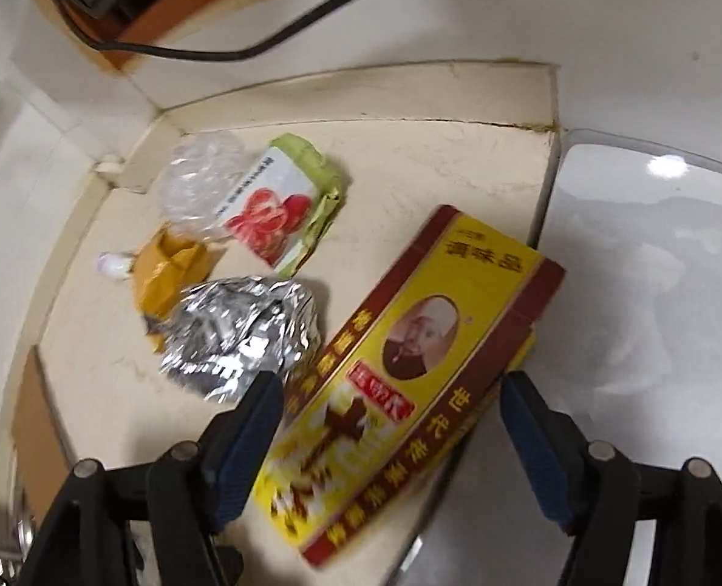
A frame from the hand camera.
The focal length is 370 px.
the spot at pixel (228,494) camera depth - 0.068 meters
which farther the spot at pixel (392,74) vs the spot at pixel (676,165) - the spot at pixel (392,74)
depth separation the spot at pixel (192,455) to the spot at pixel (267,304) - 0.085 meters
